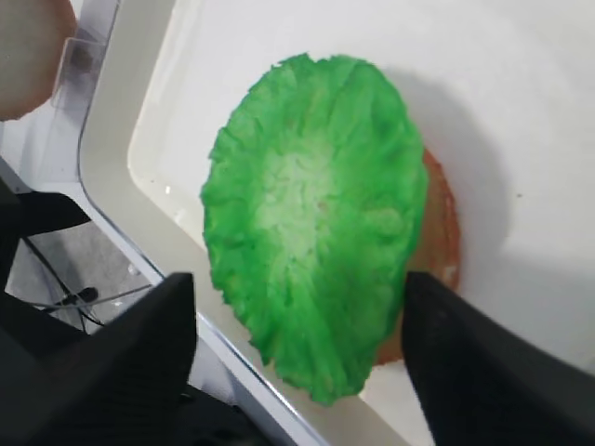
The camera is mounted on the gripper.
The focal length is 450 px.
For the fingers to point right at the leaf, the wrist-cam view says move up.
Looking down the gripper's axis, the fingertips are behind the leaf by 15 mm.
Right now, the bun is 65 mm from the gripper tips.
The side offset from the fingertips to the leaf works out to 4 mm to the right.
